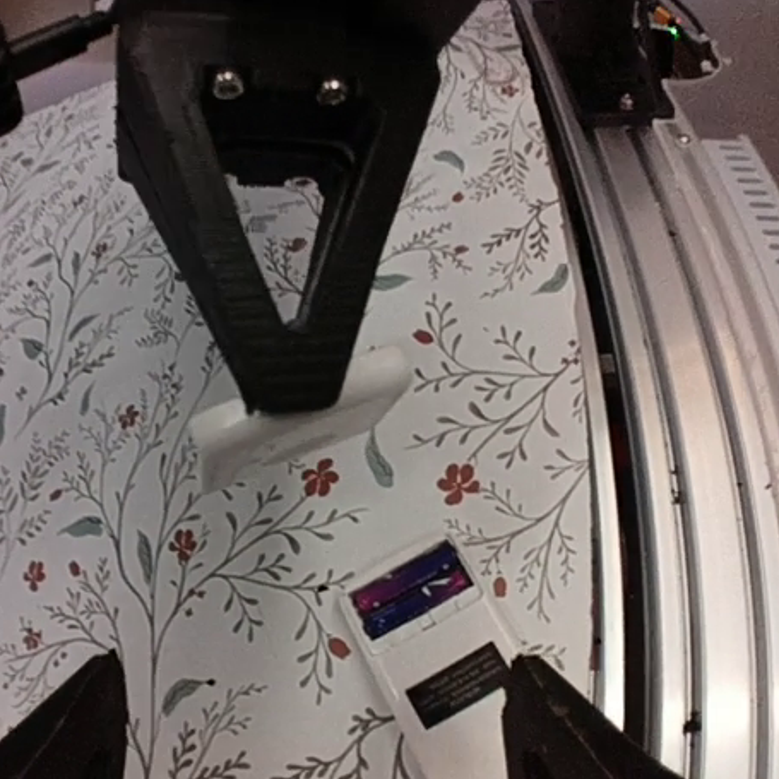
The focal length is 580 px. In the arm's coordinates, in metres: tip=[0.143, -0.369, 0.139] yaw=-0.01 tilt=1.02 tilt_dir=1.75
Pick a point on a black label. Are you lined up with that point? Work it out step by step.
Black label: pixel (476, 675)
Going straight down, the gripper lands at: (409, 698)
Error right in the picture ≈ 0.025 m
Error up in the picture ≈ 0.006 m
Picture right, in the arm's axes = (cos(yaw), sin(yaw)) = (cos(-0.01), sin(-0.01)) = (1.000, -0.010)
Picture up, in the arm's axes = (-sin(yaw), cos(yaw)) = (0.010, 1.000)
Move = error right × picture right + error up × picture up = 0.025 × (1.000, -0.010) + 0.006 × (0.010, 1.000) = (0.025, 0.006) m
Goal = tip + move = (0.143, -0.369) + (0.025, 0.006) = (0.168, -0.363) m
Length of the move = √(0.025² + 0.006²) = 0.026 m
Lined up (within 0.02 m)? 0.026 ≥ 0.02, so no
